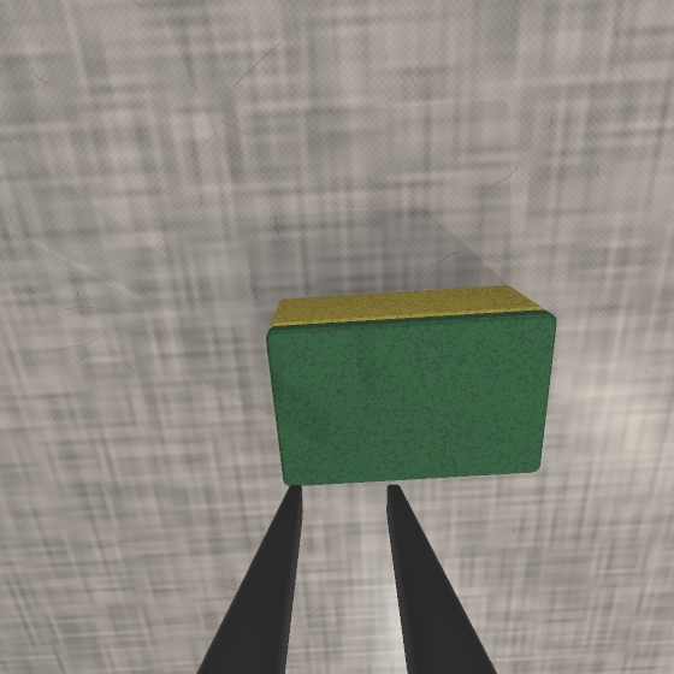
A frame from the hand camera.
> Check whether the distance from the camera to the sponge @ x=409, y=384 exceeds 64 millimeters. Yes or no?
Yes
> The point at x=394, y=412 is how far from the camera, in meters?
Looks like 0.141 meters.
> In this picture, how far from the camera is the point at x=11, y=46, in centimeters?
Roughly 13.7 centimeters.
